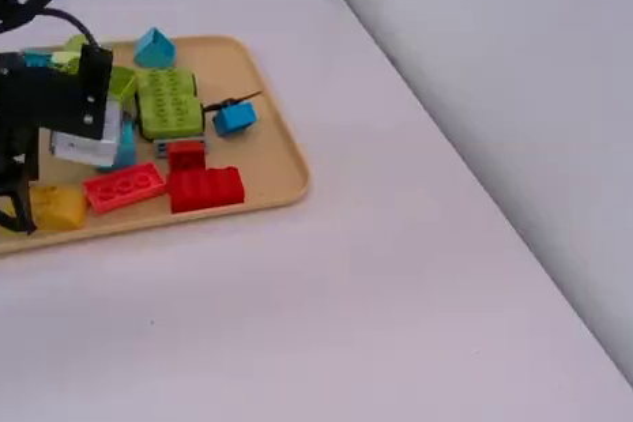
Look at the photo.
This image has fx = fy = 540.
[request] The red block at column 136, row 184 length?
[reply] 6.4 cm
